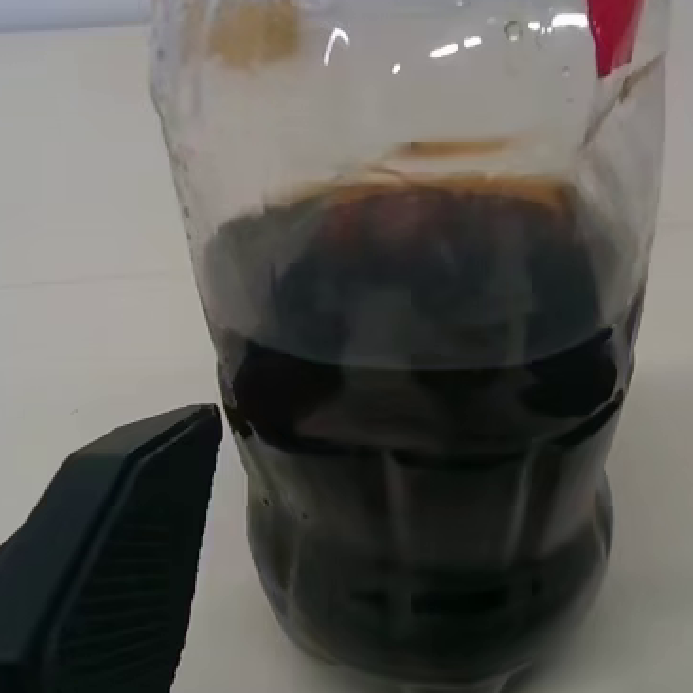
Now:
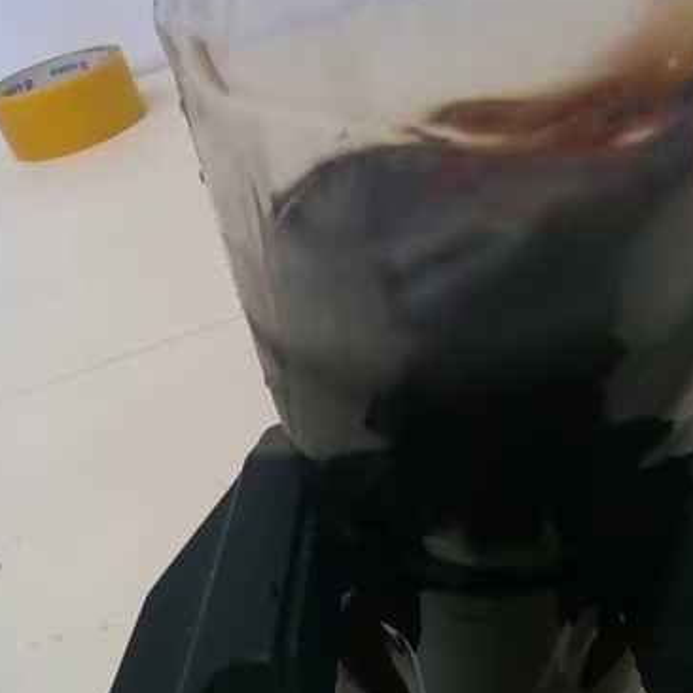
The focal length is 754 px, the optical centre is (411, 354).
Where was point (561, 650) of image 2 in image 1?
on the gripper
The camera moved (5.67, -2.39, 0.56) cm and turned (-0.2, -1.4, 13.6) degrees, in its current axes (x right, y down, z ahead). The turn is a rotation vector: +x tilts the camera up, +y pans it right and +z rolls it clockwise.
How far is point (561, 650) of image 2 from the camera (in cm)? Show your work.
Same point in image 1: it moves with the camera, so can't triangulate
Depth ≈ 7.8 cm
